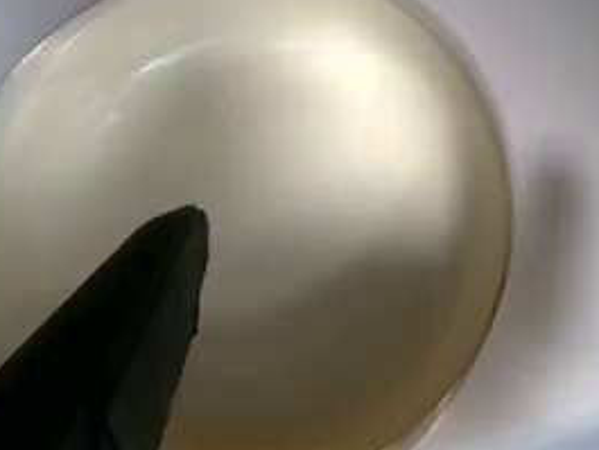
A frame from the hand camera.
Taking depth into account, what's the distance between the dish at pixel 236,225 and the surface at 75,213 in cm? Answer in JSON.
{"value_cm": 3.9}
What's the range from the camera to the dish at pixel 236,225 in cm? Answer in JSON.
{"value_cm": 18.5}
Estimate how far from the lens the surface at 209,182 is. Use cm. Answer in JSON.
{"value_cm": 18.7}
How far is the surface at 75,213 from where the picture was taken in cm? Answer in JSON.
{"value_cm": 19.1}
